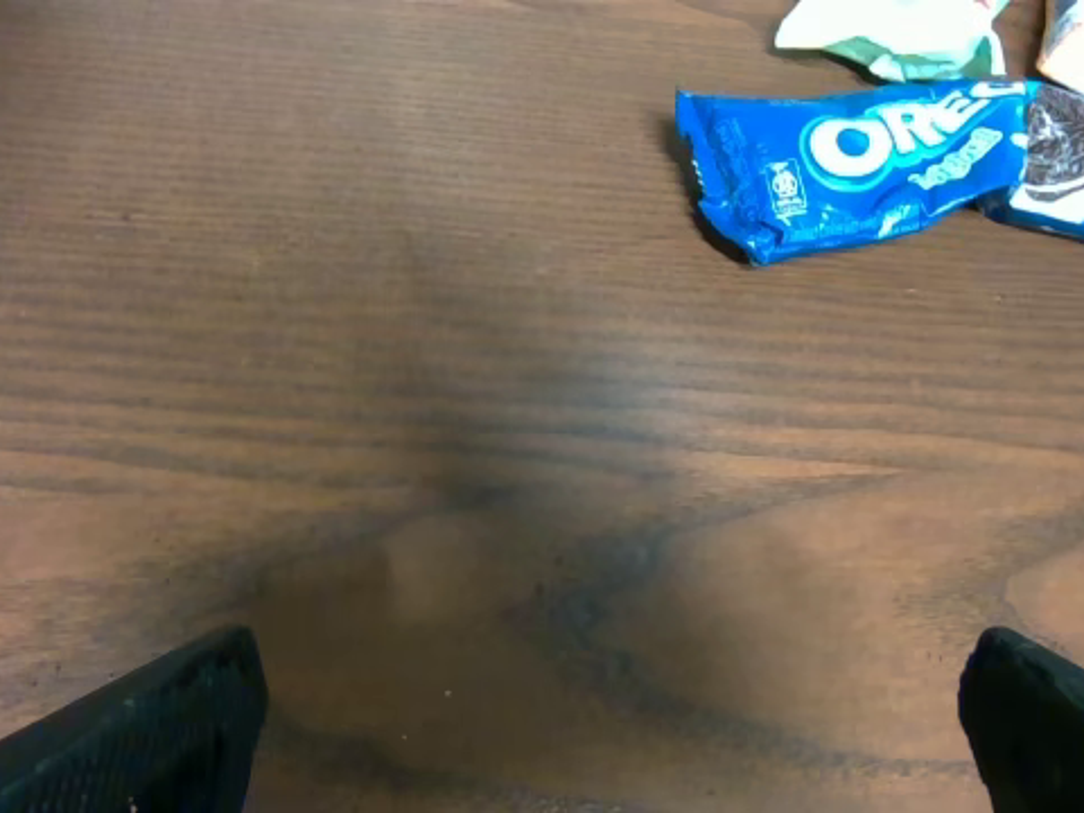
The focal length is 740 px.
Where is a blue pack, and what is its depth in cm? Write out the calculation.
Location: (841, 170)
Edge pixels: (699, 179), (1024, 164)
Size in pixels = √((1024 - 699)² + (179 - 164)²) = 325 px
Actual size ≈ 10.2 cm
Distance = focal length × actual size / size in pixels = 740 × 10.2 / 325 = 23.2 cm
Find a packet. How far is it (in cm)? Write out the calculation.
Location: (911, 37)
Edge pixels: (775, 40), (999, 40)
Size in pixels = 999 - 775 = 224 px
Actual size ≈ 7.6 cm
Distance = focal length × actual size / size in pixels = 740 × 7.6 / 224 = 25.1 cm
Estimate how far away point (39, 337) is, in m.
0.179
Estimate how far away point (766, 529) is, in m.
0.191
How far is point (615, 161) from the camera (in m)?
0.235
